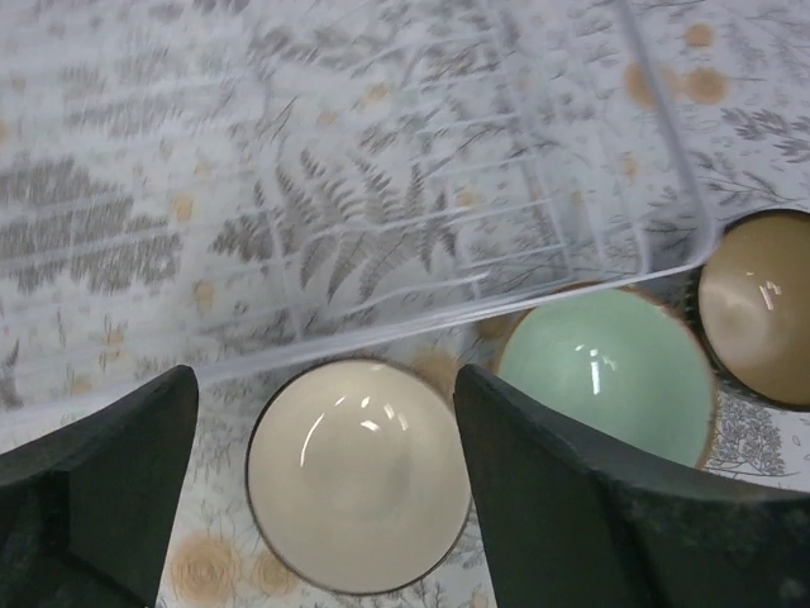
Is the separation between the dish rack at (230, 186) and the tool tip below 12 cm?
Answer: No
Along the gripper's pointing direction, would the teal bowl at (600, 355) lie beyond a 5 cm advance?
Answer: Yes
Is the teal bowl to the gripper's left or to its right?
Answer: Right
